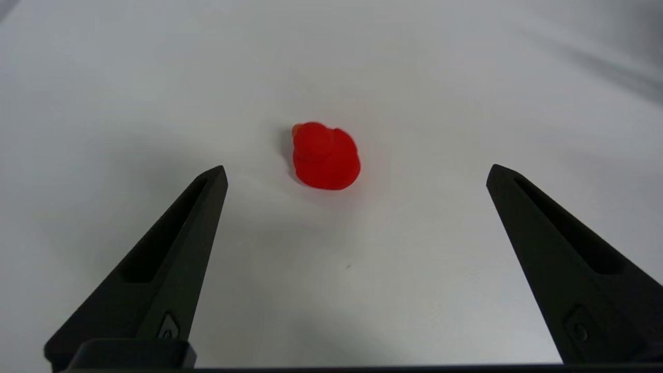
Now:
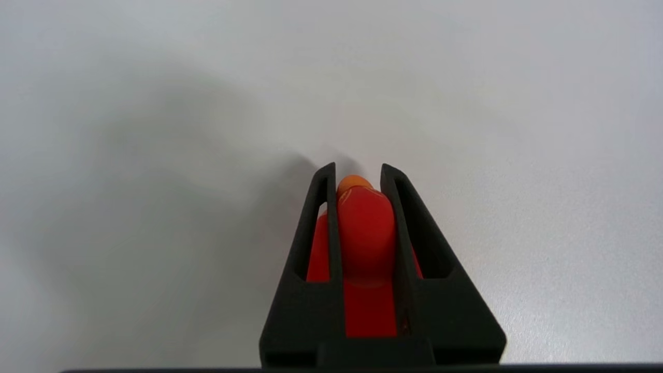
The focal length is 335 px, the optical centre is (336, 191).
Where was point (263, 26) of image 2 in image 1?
[269, 68]
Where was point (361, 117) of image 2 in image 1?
[327, 116]
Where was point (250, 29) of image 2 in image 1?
[262, 71]
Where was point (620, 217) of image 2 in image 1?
[477, 163]
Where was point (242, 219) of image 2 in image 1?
[260, 177]
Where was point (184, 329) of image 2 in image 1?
[228, 240]
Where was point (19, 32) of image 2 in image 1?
[127, 80]
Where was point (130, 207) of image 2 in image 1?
[194, 175]
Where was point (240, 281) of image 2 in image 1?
[260, 211]
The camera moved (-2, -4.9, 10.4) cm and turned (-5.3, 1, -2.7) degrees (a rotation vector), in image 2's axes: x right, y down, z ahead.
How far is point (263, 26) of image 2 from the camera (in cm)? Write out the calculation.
In image 1: (269, 68)
Lens distortion: small
Corrected for the turn = (269, 68) rotated by (5.3, -1, 2.7) degrees = (267, 28)
Disparity in x = 267 - 263 = 4 px, too small to triangulate
Depth ~ 16.2 cm
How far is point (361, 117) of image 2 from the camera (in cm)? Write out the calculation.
In image 1: (327, 116)
Lens distortion: small
Corrected for the turn = (327, 116) rotated by (5.3, -1, 2.7) degrees = (325, 82)
Disparity in x = 325 - 361 = -36 px
Pixels from centre = 325 - 336 = -11 px
Depth = (focal length * move right - pixels from centre * move ahead) / disparity = (335 * (-2) - (-11) * 10.4) / (-36) = (-670 - (-114.4)) / (-36) = -555.6 / (-36) = 15.4 cm
